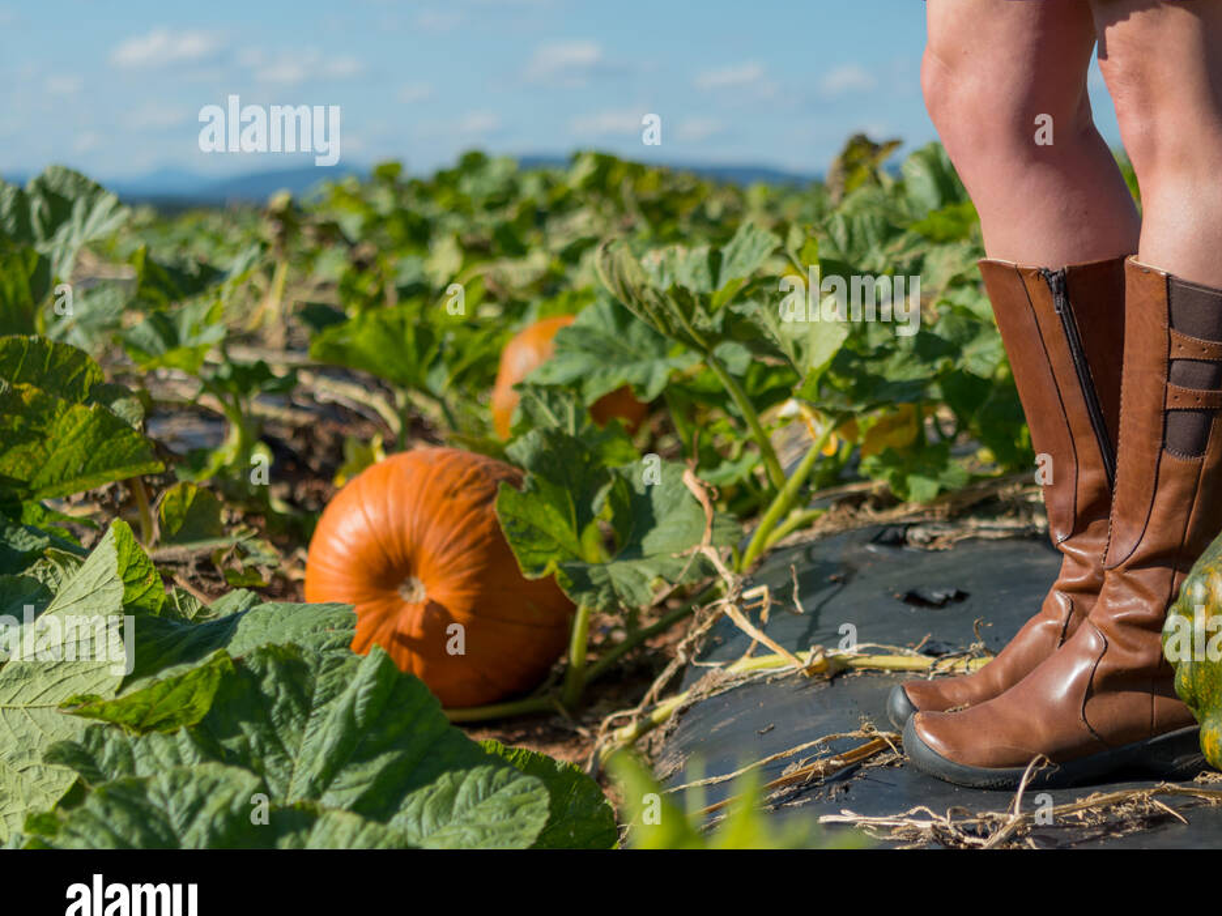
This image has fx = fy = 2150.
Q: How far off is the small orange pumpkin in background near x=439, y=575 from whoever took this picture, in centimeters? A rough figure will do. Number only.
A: 233
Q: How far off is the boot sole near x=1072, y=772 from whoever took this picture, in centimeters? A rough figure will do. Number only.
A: 170
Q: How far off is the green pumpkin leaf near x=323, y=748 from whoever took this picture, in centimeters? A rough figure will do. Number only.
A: 131
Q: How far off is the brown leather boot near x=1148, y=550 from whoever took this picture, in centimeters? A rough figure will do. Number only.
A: 170
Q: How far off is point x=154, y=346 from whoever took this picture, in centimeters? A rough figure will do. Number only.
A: 268
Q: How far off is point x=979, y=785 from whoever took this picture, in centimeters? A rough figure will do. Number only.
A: 169
